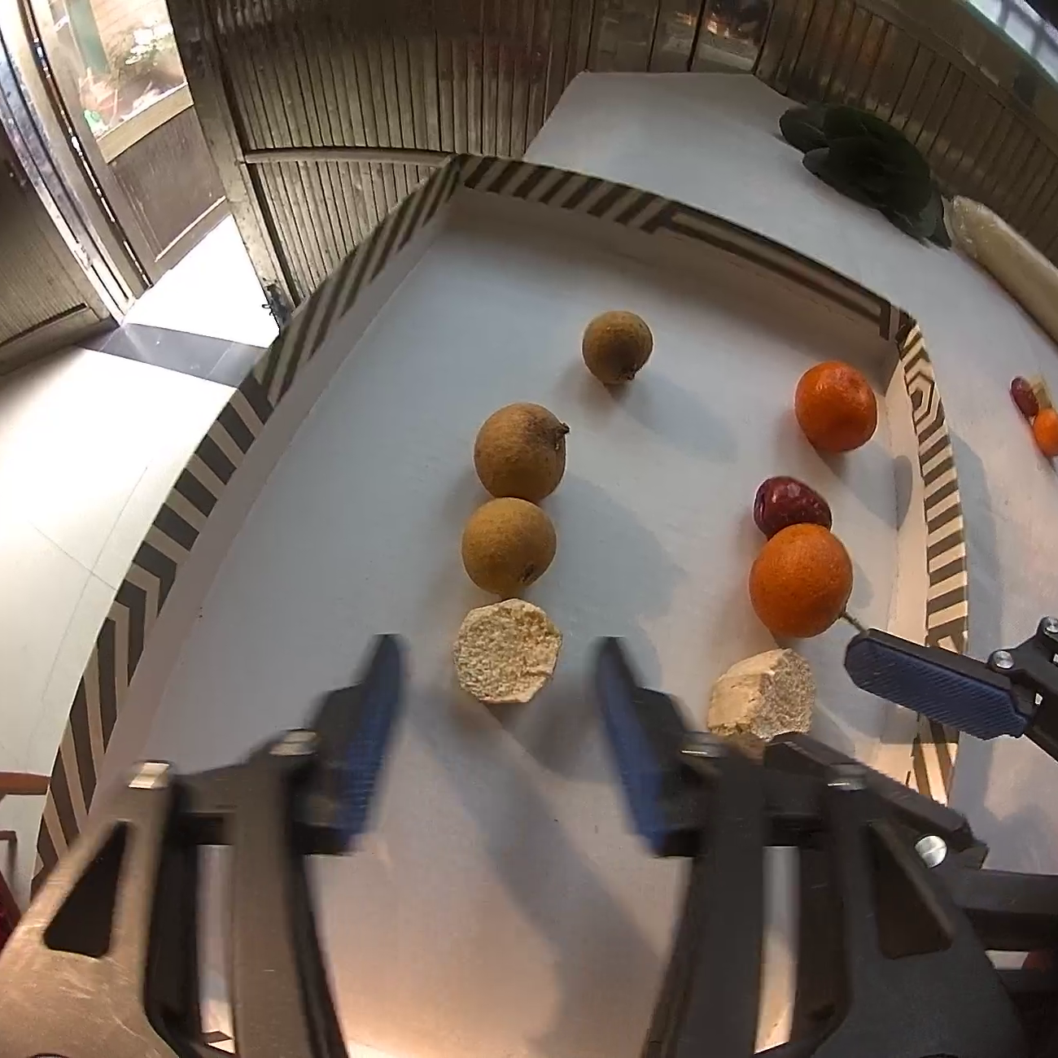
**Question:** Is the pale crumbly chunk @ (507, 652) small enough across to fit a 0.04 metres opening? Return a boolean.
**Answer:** True

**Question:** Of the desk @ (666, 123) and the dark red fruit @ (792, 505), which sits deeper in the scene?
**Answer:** The desk

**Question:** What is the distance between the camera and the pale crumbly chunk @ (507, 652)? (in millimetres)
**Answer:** 119 millimetres

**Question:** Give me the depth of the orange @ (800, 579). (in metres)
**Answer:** 0.113 metres

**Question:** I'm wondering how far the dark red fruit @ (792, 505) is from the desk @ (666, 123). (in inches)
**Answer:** 14.0 inches

